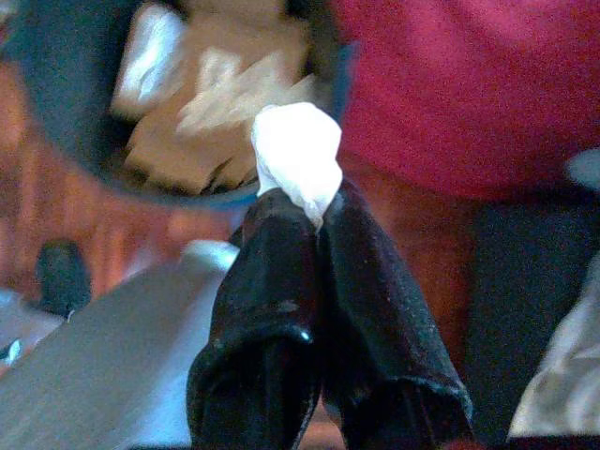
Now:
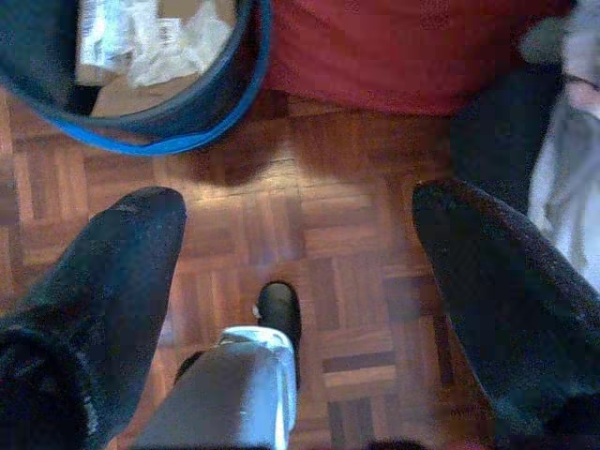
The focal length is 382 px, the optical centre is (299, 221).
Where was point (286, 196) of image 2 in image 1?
hidden
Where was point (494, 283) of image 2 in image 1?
on the gripper
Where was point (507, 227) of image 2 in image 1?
on the gripper
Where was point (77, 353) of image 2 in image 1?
on the gripper
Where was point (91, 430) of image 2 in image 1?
on the gripper
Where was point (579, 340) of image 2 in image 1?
on the gripper
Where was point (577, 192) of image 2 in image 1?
out of view
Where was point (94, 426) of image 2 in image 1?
on the gripper
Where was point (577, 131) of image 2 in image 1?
out of view
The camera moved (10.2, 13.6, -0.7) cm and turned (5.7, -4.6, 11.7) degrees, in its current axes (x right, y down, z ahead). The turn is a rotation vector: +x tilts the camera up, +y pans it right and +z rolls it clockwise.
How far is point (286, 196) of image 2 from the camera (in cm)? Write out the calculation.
Same point in image 1: hidden, so can't triangulate
Estimated depth ≈ 64.1 cm
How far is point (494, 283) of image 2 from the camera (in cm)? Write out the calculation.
Same point in image 1: it moves with the camera, so can't triangulate
Estimated depth ≈ 7.0 cm
